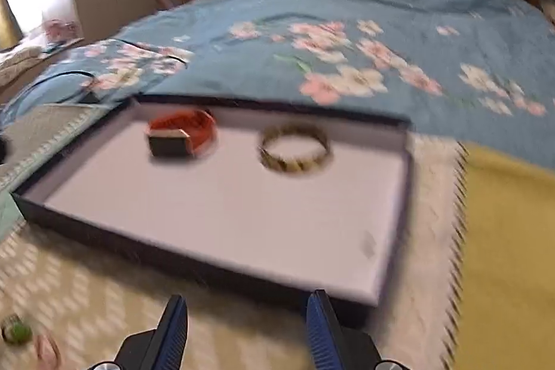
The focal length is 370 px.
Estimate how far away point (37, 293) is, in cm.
22.8
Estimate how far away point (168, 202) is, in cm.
28.1
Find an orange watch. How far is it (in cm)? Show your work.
Location: (178, 135)
Edges: (147, 139), (215, 129)
Size in the image = sqrt((215 - 147)^2 + (139 - 129)^2) = 69 px
True size: about 6.1 cm
Depth = focal length * true size / size in the image = 370 * 6.1 / 69 = 32.7 cm
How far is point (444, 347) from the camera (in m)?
0.163
